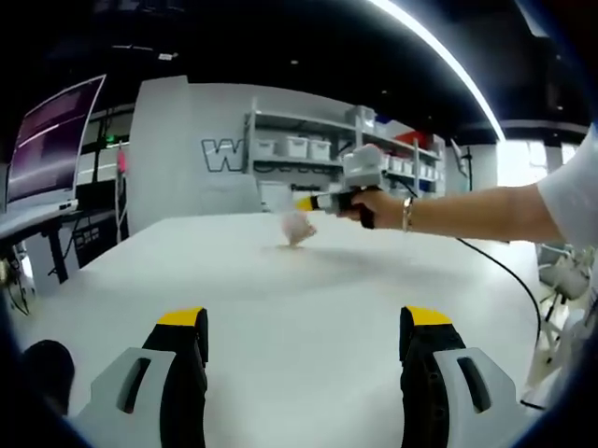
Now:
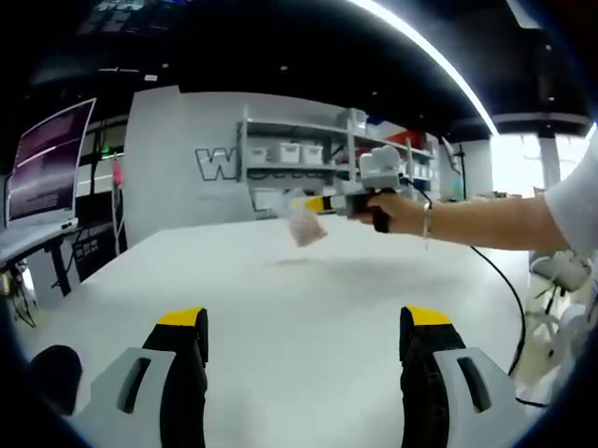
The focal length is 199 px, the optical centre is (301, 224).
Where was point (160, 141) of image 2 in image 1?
[166, 130]
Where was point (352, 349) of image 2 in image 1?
[378, 348]
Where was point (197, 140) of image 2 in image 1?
[204, 130]
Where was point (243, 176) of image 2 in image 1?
[249, 169]
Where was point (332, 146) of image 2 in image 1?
[339, 142]
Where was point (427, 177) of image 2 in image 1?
[433, 178]
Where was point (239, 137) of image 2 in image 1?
[247, 129]
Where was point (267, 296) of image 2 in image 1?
[280, 289]
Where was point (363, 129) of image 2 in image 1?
[371, 127]
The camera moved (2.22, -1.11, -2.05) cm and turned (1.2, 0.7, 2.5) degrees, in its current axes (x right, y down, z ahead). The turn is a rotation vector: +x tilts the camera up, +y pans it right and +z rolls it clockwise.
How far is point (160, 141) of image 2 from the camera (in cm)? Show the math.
Match in image 1: (166, 130)
Lens distortion: too large to triangulate
Depth ≈ 208.7 cm
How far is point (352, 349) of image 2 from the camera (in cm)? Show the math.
Match in image 1: (378, 348)
Lens distortion: too large to triangulate
Depth ≈ 16.0 cm
